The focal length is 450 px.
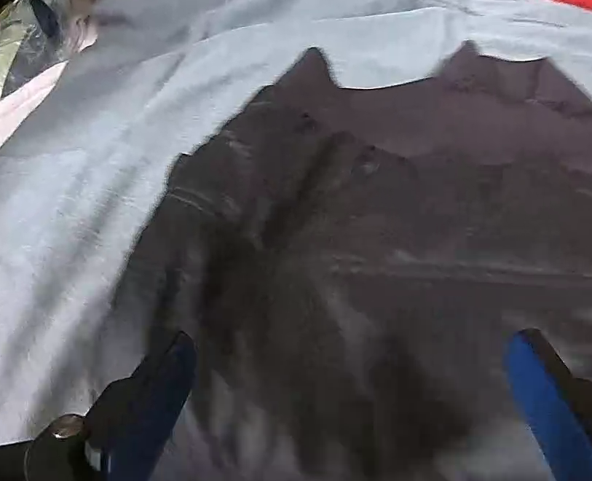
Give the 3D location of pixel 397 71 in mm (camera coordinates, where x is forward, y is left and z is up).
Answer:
(388, -93, 158)

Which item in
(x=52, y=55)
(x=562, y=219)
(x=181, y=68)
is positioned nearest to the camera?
(x=562, y=219)

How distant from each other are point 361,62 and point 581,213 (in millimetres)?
260

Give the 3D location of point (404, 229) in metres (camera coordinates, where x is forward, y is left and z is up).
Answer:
(0.210, -0.052, 0.005)

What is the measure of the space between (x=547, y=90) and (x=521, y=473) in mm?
286

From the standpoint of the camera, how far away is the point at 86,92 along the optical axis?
1.298 feet

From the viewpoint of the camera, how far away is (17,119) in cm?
40.1

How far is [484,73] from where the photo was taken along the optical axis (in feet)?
1.047

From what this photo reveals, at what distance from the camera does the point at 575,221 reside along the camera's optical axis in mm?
208

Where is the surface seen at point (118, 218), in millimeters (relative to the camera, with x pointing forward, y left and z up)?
(281, 119, 13)

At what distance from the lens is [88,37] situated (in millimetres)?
498

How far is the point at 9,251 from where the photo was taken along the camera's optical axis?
0.269m

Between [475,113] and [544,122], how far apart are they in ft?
0.171

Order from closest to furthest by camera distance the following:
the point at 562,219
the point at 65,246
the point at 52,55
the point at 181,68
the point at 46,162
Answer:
1. the point at 562,219
2. the point at 65,246
3. the point at 46,162
4. the point at 181,68
5. the point at 52,55

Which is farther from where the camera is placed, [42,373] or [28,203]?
[28,203]

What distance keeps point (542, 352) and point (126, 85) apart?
1.354ft

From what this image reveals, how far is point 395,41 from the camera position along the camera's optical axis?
42.5 centimetres

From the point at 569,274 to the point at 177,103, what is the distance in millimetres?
318

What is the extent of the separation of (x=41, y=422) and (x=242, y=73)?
328 mm

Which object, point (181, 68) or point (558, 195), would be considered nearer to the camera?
point (558, 195)

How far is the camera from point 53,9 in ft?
1.529

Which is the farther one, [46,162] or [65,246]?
[46,162]

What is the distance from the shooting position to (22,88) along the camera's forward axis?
1.442ft
